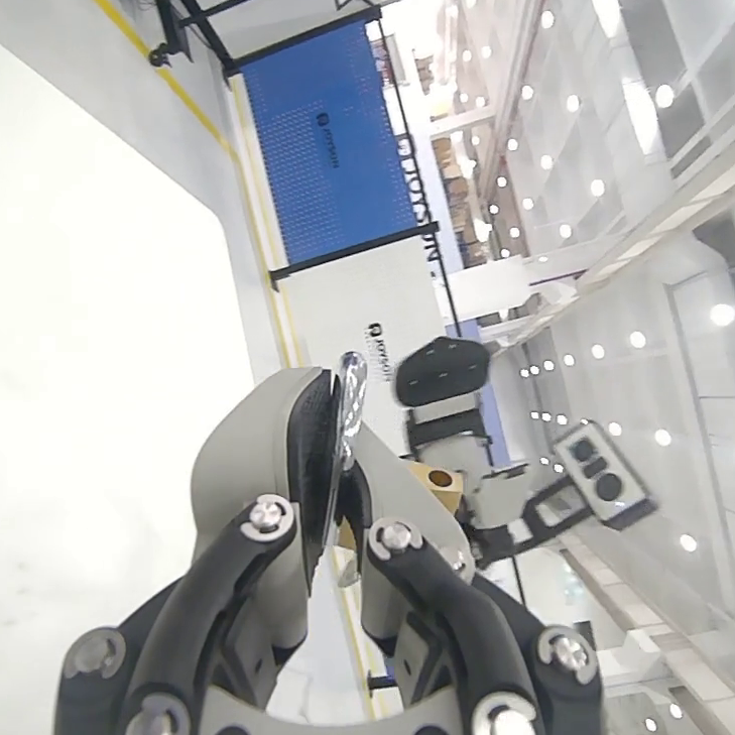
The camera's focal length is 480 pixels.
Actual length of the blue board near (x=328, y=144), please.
roughly 4.2ft

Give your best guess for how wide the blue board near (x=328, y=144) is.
roughly 2.6ft

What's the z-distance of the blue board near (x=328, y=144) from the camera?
roughly 9.7ft

